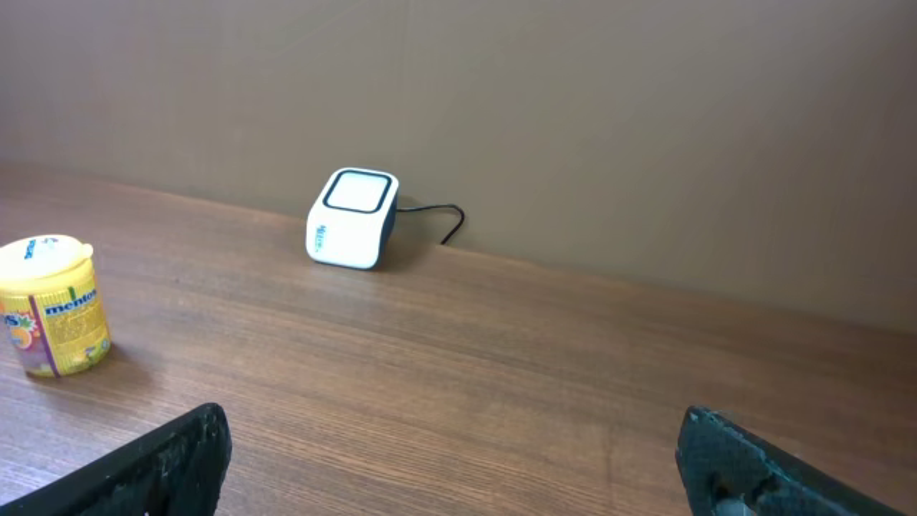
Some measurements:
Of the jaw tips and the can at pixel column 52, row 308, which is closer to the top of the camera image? the can at pixel column 52, row 308
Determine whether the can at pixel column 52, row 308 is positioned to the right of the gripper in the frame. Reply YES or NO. NO
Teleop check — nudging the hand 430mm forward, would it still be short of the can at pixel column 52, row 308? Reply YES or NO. NO
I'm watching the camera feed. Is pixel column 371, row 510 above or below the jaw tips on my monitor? below
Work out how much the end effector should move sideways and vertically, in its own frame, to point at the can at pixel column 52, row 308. left by 280mm, down by 94mm
